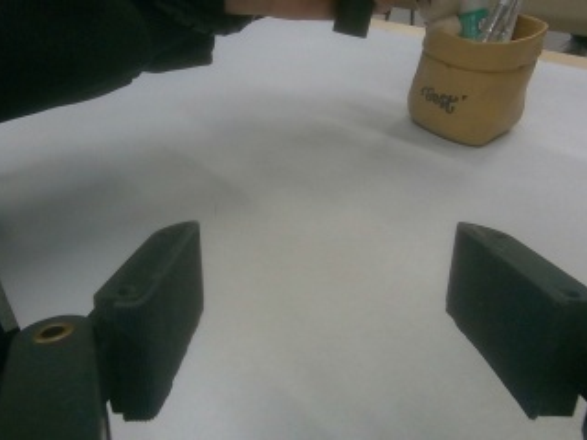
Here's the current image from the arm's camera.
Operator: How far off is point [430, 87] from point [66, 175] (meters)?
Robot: approximately 0.290 m
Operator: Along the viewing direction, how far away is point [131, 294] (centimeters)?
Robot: approximately 6.9 cm
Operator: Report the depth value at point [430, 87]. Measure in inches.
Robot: approximately 11.7 in
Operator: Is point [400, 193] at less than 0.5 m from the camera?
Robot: yes
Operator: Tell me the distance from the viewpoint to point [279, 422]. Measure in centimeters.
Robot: approximately 16.2 cm
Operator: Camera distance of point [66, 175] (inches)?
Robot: approximately 12.3 in
